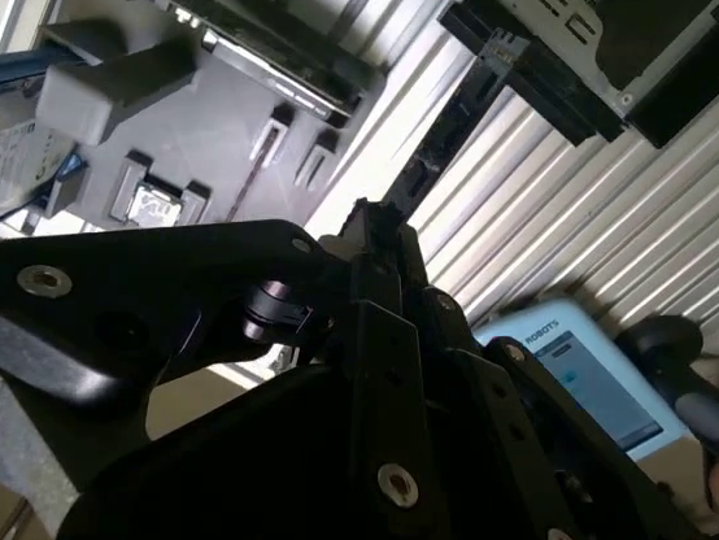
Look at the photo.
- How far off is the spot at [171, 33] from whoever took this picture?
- 0.33 m
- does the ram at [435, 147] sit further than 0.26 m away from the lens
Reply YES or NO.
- NO
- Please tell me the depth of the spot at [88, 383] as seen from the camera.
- 0.07 m
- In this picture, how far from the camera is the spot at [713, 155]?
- 0.38 m
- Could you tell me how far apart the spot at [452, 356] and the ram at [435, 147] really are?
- 0.07 m
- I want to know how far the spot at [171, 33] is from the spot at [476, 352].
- 0.32 m
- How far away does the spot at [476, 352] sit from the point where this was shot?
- 0.11 m
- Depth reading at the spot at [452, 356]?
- 0.10 m
